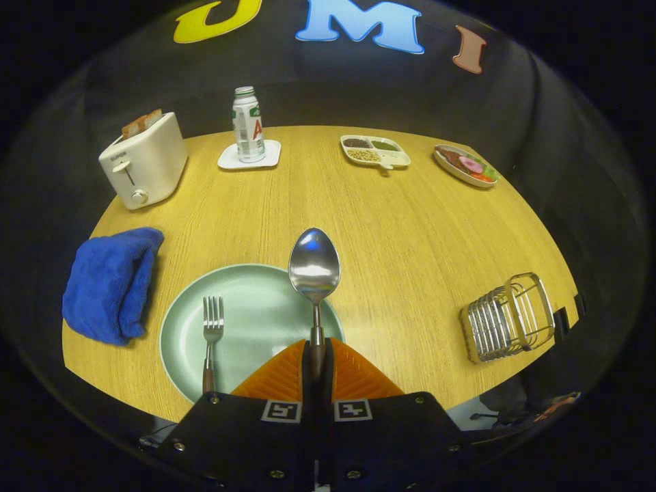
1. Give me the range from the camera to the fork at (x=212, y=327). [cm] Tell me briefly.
20.8 cm, roughly.
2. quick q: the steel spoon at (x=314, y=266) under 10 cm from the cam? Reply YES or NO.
NO.
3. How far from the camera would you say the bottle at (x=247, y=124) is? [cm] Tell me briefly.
Around 34.6 cm.
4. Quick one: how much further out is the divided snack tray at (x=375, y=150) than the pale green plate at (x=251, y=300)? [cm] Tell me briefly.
That's about 25.0 cm.
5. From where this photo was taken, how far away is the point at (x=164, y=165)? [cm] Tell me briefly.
The point at (x=164, y=165) sits about 28.9 cm away.
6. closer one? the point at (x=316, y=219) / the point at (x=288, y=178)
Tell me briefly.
the point at (x=316, y=219)
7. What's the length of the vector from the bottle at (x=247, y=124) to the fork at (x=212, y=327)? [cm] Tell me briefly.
Straight line: 40.4 cm.
